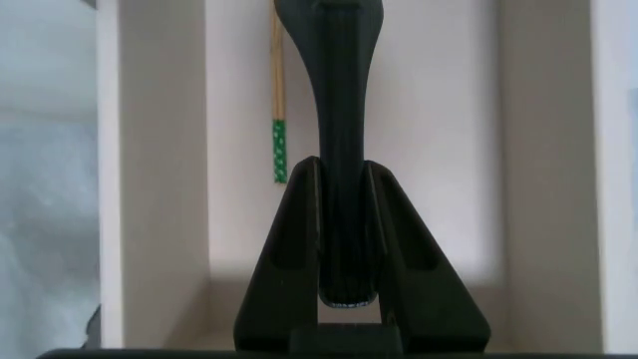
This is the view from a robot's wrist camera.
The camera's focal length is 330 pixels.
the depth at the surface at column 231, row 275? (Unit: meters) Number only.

0.374

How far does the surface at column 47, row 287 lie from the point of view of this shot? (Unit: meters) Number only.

0.856

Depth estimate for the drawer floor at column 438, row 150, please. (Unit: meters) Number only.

0.349

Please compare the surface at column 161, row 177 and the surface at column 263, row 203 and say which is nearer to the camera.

surface at column 161, row 177

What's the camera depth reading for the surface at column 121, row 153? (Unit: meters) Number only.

0.242

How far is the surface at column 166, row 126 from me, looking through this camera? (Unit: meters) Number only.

0.296

